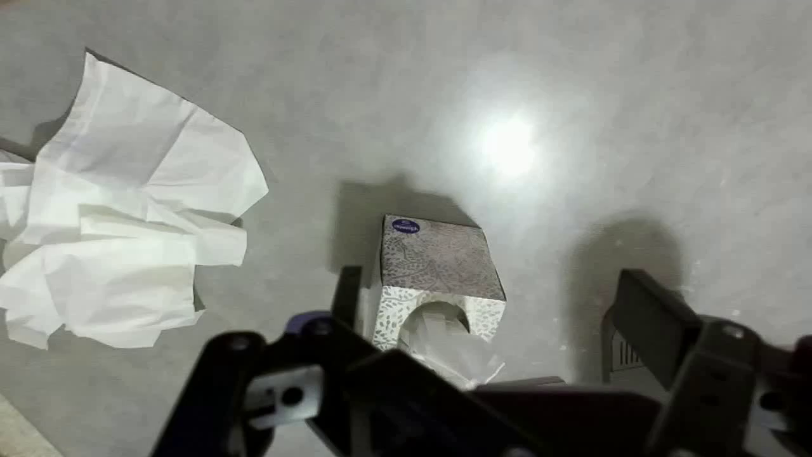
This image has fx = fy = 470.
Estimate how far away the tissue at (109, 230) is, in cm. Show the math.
Physical size ≈ 25.6 cm
Edges: (65, 327), (174, 93)
Apparent size = √((174 − 65)² + (327 − 93)²) = 258 px
Distance = focal length × physical size / apparent size = 470 × 25.6 / 258 = 46.6 cm
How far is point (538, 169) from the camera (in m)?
0.49
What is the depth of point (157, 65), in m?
0.43
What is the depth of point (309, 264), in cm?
54.9
